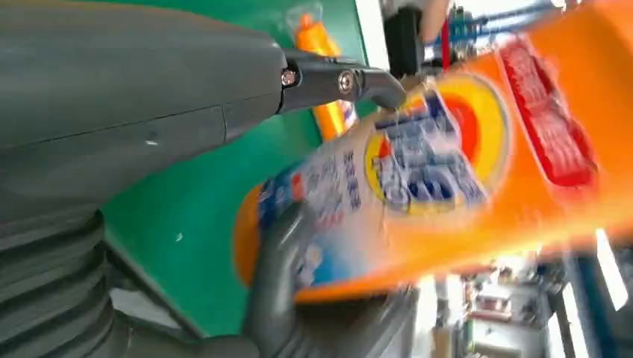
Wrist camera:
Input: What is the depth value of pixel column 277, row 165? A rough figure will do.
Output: 51cm
